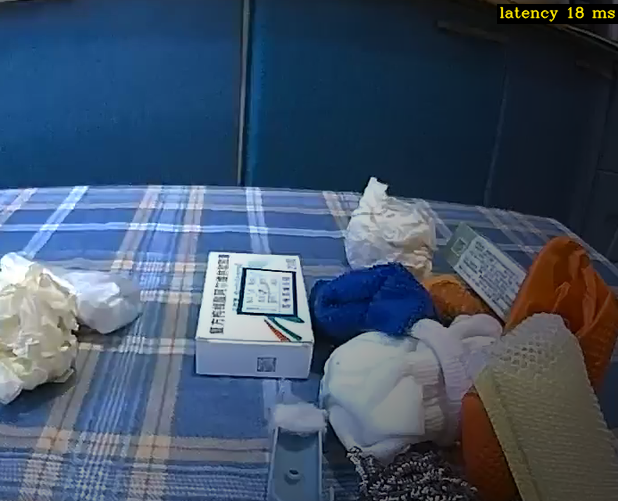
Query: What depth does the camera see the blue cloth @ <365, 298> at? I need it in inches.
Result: Around 9.0 inches.
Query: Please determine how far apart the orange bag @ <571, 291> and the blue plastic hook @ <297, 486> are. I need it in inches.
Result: It comes to 4.8 inches.
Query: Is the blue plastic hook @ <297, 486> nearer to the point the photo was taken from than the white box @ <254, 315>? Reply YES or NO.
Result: YES
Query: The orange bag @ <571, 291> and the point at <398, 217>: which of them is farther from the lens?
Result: The point at <398, 217> is farther.
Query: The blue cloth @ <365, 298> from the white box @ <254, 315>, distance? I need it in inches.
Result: They're about 2.1 inches apart.
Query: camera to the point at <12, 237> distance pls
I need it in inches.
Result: 13.9 inches, roughly.
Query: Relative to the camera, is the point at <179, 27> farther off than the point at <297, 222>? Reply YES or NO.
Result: YES
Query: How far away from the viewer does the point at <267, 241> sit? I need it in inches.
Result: 15.1 inches from the camera.
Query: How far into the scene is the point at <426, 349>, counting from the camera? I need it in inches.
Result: I'd say 7.9 inches.
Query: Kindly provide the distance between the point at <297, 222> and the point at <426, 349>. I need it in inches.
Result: Looks like 9.4 inches.
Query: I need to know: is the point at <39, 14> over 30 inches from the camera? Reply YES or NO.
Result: NO
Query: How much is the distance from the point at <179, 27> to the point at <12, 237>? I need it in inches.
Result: ~14.1 inches
